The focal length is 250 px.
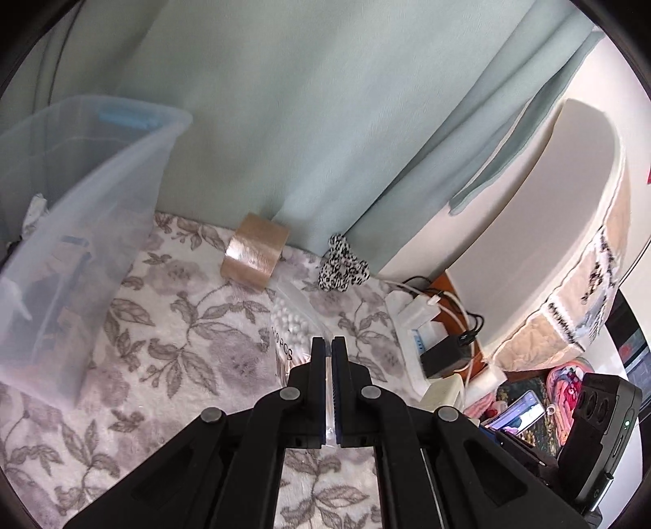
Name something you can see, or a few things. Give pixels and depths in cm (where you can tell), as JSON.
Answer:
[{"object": "green curtain", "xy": [305, 122], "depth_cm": 22.3}, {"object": "clear plastic bin", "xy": [81, 228]}]

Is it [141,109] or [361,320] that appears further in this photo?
[361,320]

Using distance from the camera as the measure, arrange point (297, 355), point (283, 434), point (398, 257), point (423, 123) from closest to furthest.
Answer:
1. point (283, 434)
2. point (297, 355)
3. point (423, 123)
4. point (398, 257)

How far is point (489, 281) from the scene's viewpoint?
0.318 m

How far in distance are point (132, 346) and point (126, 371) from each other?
0.026m

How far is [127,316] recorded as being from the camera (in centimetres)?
19.1

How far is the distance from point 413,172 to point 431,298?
17.7 cm

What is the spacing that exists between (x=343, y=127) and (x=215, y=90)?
144mm

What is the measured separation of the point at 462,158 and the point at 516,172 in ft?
0.525

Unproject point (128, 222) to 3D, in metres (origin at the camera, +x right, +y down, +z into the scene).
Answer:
(-0.186, -0.052, 0.181)

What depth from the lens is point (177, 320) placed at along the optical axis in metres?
0.222

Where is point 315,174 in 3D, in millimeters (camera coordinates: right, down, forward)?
(-8, -119, 274)

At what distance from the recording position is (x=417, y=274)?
477 mm

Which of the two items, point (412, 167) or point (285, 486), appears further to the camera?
point (412, 167)

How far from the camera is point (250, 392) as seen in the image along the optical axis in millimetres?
212

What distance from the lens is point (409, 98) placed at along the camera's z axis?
189 millimetres

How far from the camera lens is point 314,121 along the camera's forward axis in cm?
22.1

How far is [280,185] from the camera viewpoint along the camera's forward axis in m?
0.293
